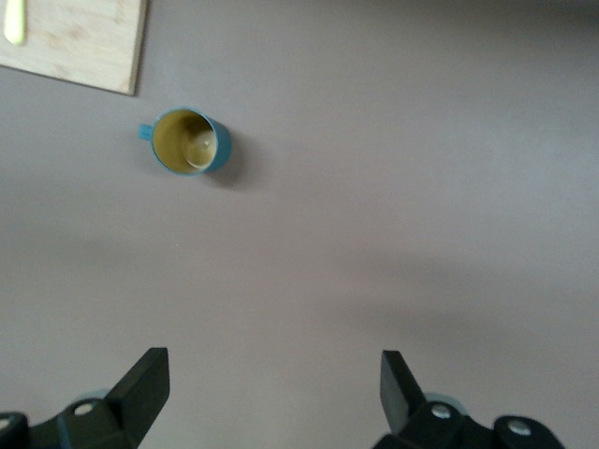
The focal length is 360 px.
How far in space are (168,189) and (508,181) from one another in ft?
1.649

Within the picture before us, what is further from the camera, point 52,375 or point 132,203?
point 52,375

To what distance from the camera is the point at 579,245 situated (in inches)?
21.26

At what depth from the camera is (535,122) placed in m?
0.511

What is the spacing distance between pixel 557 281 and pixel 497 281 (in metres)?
0.092

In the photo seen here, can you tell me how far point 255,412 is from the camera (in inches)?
23.59

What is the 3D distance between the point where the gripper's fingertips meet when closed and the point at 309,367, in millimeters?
453

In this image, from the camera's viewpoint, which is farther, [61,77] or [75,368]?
[75,368]

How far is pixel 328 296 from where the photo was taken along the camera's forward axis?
0.562 meters

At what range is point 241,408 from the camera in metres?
0.598

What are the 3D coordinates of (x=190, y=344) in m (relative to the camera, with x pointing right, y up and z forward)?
(-0.179, -0.191, 0.581)

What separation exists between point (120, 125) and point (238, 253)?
0.255 meters

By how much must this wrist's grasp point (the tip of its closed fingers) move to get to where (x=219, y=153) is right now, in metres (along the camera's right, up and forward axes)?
(-0.099, 0.156, 0.317)

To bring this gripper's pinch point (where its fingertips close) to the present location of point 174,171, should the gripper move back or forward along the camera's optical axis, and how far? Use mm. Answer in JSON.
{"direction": "forward", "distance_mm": 288}

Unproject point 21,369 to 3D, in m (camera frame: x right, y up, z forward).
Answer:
(-0.464, -0.239, 0.595)

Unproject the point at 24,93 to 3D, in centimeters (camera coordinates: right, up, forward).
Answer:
(-40.1, 19.3, 51.9)

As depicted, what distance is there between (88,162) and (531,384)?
0.774 metres

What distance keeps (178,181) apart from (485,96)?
1.504 feet

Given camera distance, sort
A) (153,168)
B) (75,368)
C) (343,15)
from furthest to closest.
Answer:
(75,368)
(153,168)
(343,15)

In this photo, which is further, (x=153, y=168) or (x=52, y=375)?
(x=52, y=375)

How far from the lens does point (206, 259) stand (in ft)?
1.826

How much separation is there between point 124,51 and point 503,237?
60.6cm

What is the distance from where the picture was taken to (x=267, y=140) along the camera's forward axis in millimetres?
524

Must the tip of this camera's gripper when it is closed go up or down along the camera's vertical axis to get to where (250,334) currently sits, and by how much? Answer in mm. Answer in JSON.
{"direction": "down", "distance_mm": 113}

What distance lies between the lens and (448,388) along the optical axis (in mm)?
584

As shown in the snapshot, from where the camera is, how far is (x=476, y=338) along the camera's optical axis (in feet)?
1.865

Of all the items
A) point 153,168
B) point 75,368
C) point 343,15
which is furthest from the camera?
point 75,368
